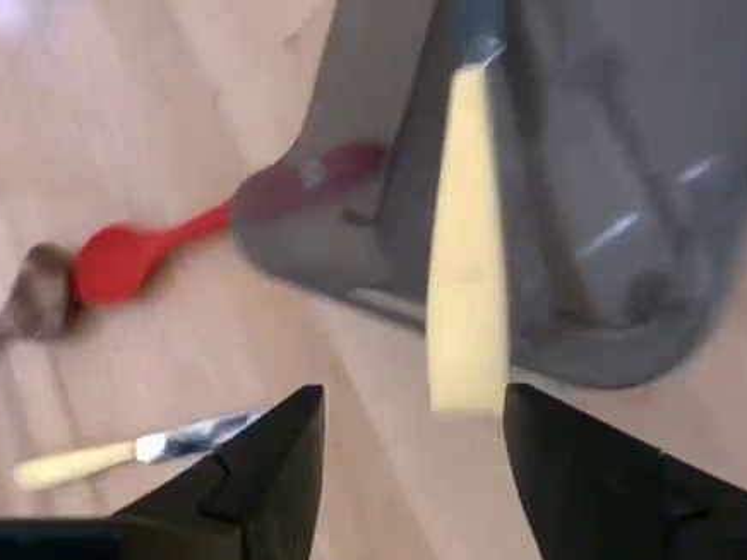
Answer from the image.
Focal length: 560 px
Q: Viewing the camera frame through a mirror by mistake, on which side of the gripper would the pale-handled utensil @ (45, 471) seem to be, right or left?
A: right
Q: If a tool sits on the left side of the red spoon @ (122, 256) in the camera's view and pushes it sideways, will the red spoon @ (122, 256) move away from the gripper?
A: no
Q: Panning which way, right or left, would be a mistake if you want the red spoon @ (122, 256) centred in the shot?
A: right
